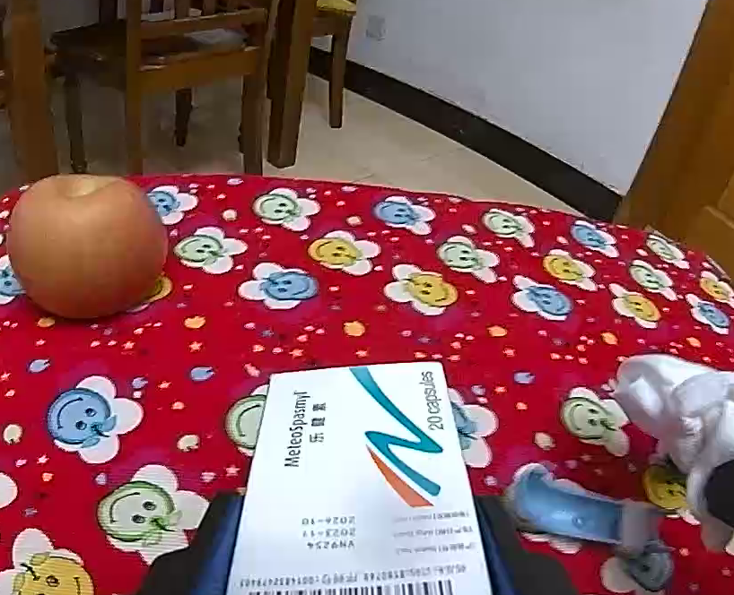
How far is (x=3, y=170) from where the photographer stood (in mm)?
1400

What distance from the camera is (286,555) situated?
95 mm

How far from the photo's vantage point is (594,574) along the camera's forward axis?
0.17 metres

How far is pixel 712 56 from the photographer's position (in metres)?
1.21

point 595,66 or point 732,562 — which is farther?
point 595,66

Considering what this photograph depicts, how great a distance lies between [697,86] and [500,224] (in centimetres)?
136.7

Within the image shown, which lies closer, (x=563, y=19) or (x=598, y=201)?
(x=563, y=19)

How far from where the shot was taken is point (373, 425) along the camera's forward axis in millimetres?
127

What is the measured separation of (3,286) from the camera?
24.0 centimetres

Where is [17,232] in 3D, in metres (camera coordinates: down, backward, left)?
(-0.033, -0.205, 0.151)

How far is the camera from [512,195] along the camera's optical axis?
1.70 m

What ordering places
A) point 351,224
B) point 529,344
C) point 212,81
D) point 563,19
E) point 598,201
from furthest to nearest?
point 598,201, point 563,19, point 212,81, point 351,224, point 529,344

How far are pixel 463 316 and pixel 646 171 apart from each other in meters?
1.50

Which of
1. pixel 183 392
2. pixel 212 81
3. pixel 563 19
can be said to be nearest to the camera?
pixel 183 392

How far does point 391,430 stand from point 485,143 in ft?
6.14

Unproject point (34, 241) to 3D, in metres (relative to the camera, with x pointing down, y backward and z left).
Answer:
(-0.028, -0.205, 0.141)

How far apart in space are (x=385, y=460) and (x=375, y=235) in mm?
219

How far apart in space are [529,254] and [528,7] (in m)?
1.57

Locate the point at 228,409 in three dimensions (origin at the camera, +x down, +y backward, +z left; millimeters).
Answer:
(43, -208, 54)

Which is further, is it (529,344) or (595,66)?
(595,66)

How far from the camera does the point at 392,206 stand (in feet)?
1.15

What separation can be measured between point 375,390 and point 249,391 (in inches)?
3.67

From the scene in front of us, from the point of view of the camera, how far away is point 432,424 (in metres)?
0.13
